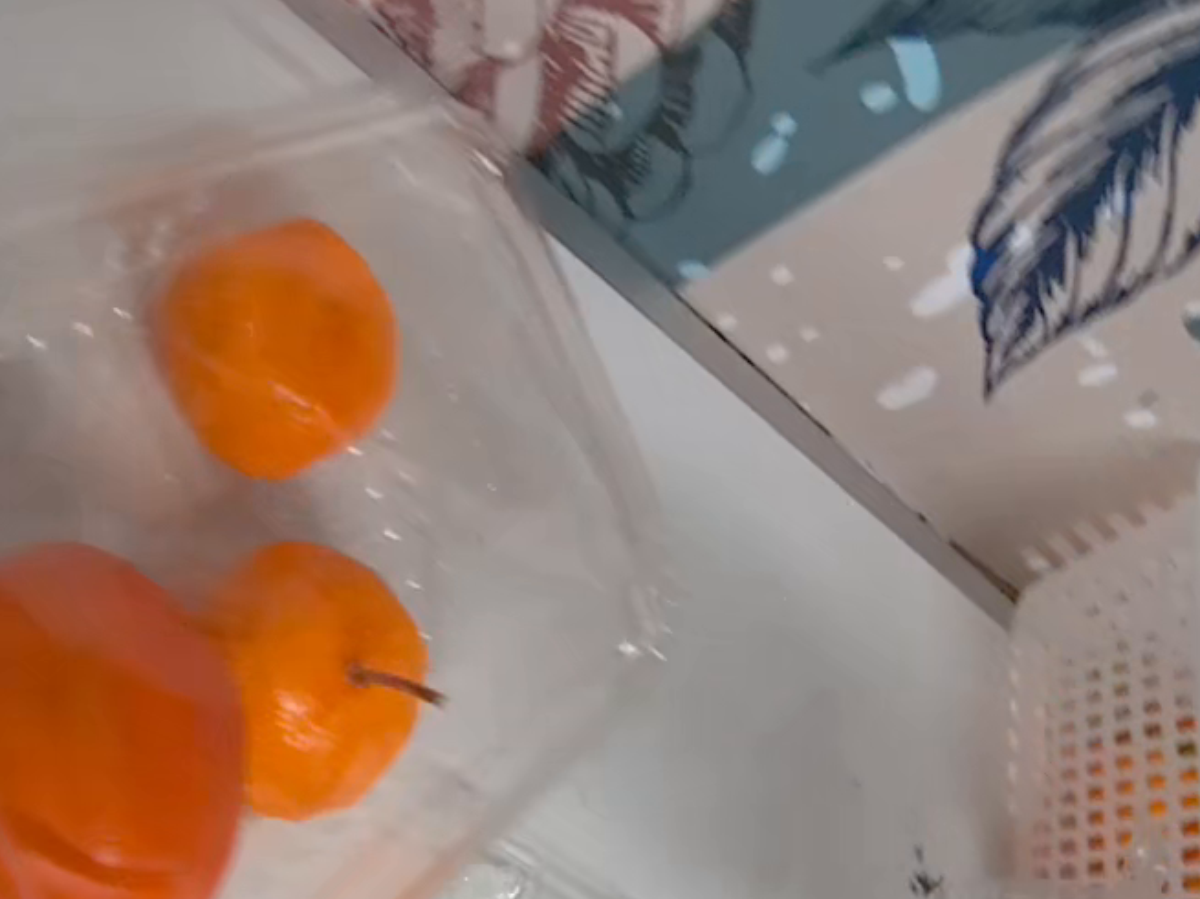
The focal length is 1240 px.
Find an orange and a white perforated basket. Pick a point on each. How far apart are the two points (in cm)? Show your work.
Orange: at (273, 314), depth ≈ 28.3 cm
White perforated basket: at (1177, 619), depth ≈ 52.6 cm
Difference across the image ≈ 35.2 cm
Depth difference = 52.6 - 28.3 = 24.3 cm
Total distance = √(difference across the image² + depth difference²) = √(35.2² + 24.3²) = 42.8 cm
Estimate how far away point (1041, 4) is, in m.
0.38
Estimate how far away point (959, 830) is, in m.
0.55
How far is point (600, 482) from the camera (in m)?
0.42
